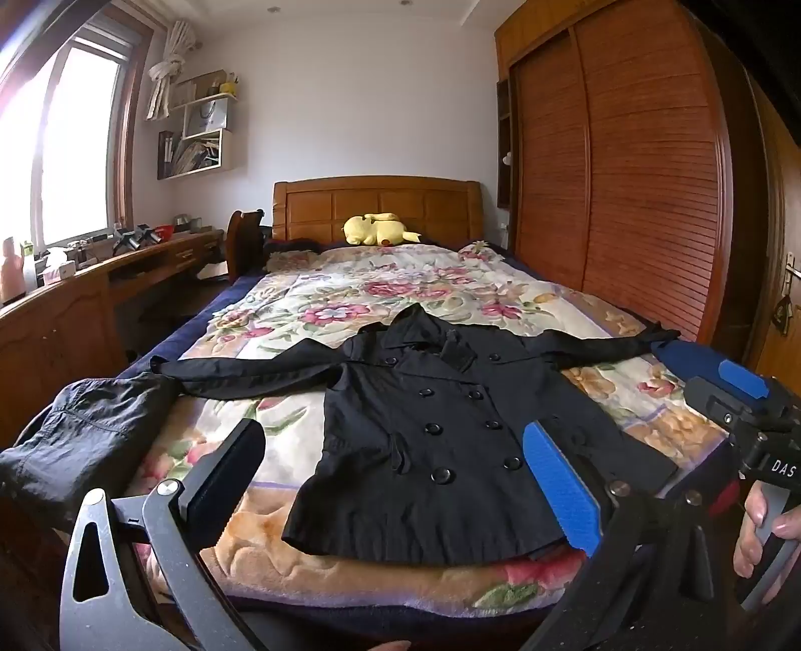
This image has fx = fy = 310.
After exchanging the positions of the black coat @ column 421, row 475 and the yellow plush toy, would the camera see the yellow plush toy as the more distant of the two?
no
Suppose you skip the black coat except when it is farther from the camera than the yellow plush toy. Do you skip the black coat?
yes
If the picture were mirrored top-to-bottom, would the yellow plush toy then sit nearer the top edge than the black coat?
no
